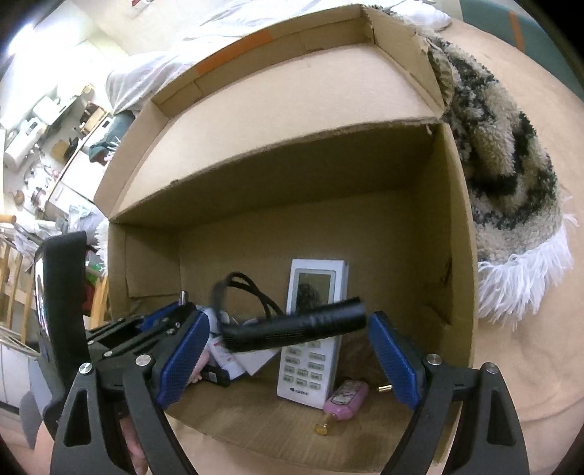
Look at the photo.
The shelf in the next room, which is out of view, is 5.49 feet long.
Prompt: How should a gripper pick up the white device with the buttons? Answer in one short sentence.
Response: Grip it gently by its long sides, without pressing the buttons or the screen.

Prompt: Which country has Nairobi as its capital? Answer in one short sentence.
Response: Nairobi is the capital of Kenya.

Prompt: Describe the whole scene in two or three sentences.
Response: A black gripper reaches into an open cardboard box that holds a white remote-like device, a small pink item and other odds and ends. A fluffy grey, black and white fabric lies beside the box on a beige surface. A cluttered room is visible in the background at the upper left.

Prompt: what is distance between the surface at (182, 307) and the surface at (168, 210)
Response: 89 mm

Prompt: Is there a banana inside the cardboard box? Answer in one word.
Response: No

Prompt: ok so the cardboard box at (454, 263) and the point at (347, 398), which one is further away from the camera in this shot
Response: the point at (347, 398)

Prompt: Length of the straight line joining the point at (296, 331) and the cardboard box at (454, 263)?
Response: 102 mm

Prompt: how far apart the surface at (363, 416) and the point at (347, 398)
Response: 21 mm

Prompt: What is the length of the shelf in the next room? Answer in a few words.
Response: 5.49 feet

